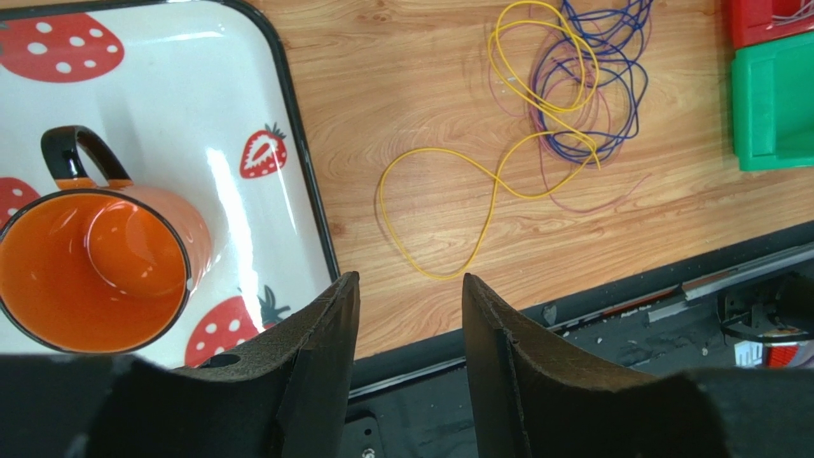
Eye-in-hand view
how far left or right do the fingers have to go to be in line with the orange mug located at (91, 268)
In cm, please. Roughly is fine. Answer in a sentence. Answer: Measured left/right from the fingertips, the orange mug located at (91, 268) sits 21 centimeters to the left.
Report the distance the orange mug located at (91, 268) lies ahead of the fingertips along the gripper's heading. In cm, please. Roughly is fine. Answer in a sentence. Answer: The axial distance from the jaws to the orange mug located at (91, 268) is 7 centimeters.
